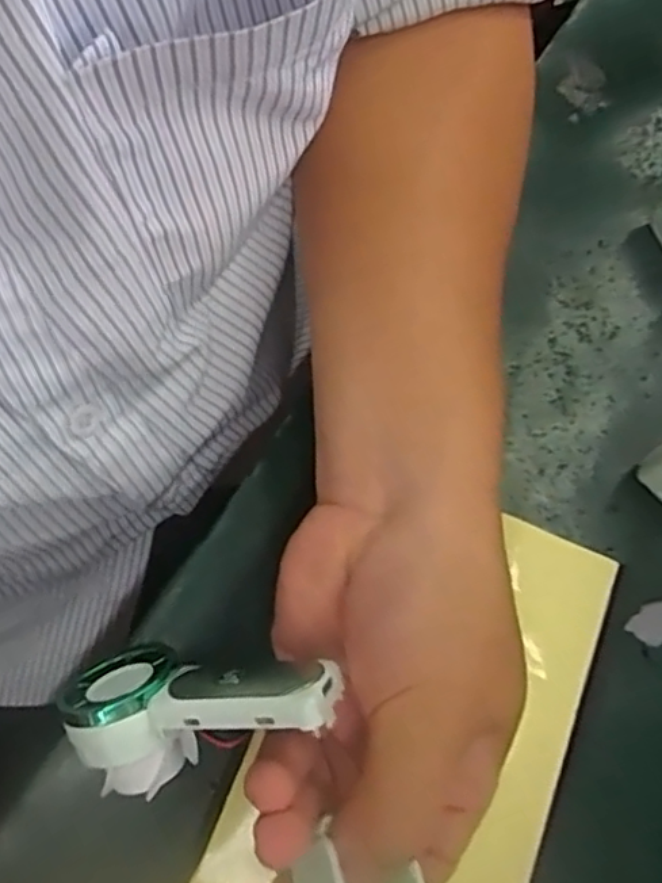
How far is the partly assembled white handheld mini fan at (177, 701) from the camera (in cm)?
22.8
